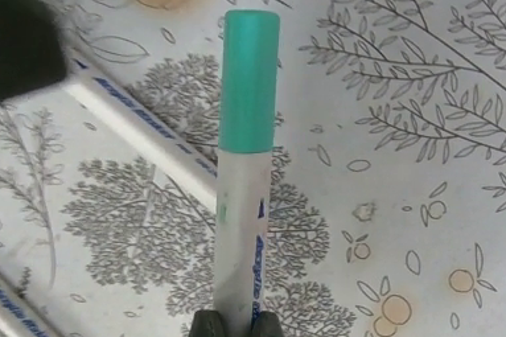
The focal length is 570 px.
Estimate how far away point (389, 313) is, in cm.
20.3
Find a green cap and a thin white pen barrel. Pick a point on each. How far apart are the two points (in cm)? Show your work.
Green cap: at (249, 24), depth ≈ 12.1 cm
Thin white pen barrel: at (245, 168), depth ≈ 12.9 cm
Offset in the image plane ≈ 2.9 cm
Depth offset = 12.9 - 12.1 = 0.8 cm
Total distance = sqrt(offset in the image plane^2 + depth offset^2) = sqrt(2.9^2 + 0.8^2) = 3.0 cm
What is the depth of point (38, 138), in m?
0.21
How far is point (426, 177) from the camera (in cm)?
19.1
